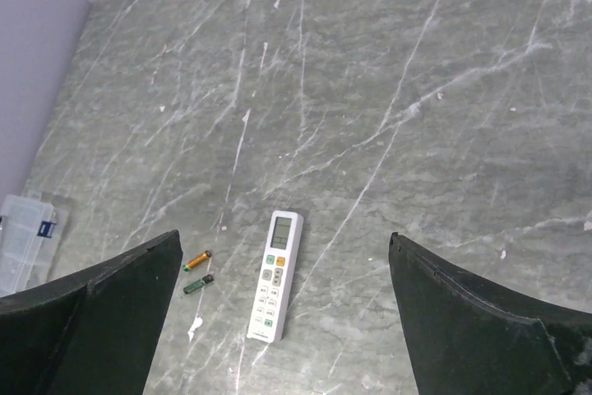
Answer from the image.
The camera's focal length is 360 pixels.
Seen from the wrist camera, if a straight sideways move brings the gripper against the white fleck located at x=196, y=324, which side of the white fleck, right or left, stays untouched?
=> Left
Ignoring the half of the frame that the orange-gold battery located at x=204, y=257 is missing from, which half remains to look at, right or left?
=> Left
